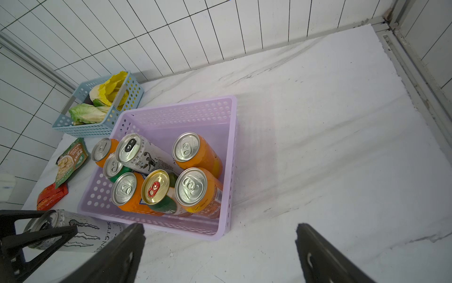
Q1. Where is the slim silver-white can seen at (98, 231) left-right relative to the gripper fingers, and how far?
A1. left: 24.9 cm

Q2. What's the sideways correction so the jaws line up with the basket seen at (207, 117)?
A2. left: 3.4 cm

Q3. distance gripper fingertips→the orange can seen at (198, 188)?
A3. 14.3 cm

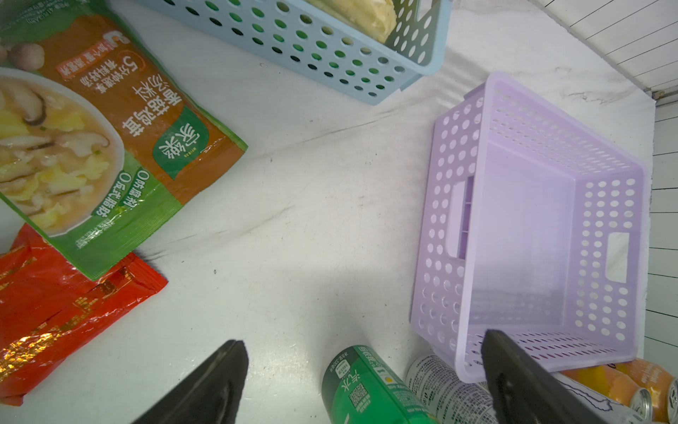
Q4. Where is the basket seen at (535, 227) left-right relative to the gripper fingers, and how far?
A4. right: 28.1 cm

Q5. What's the sideways correction so the jaws line up with the orange can seen at (596, 378)?
A5. right: 29.2 cm

Q6. distance gripper fingertips→the green can seen at (366, 395)?
A6. 11.5 cm

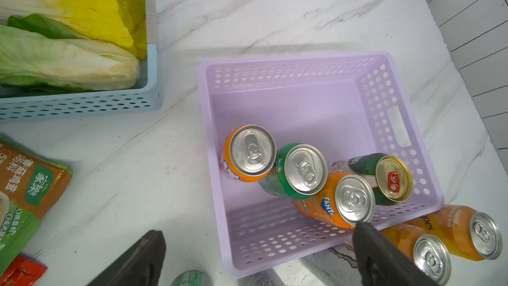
Q7. Where is the bright green can seen at (295, 179) left-right relative to the gripper fingers, and how far?
A7. right: 5.4 cm

Q8. What's the sideways correction so the jaws line up with the red packet seen at (23, 271)?
A8. left: 26.6 cm

Q9. distance gripper fingertips→the corner orange can seen at (248, 152)?
A9. 11.7 cm

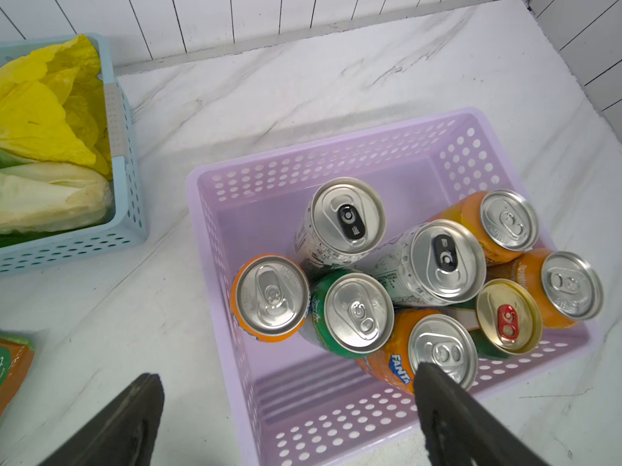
Q10. Where is the orange can seen at (497, 215) left-right relative to the gripper fingers, and how far?
A10. right: 19.4 cm

Q11. What's the sideways correction so the jaws line up with the green can seen at (347, 325)?
A11. right: 5.3 cm

Q12. distance gripper fingertips→the lilac basket seen at (313, 411)?
A12. 21.5 cm

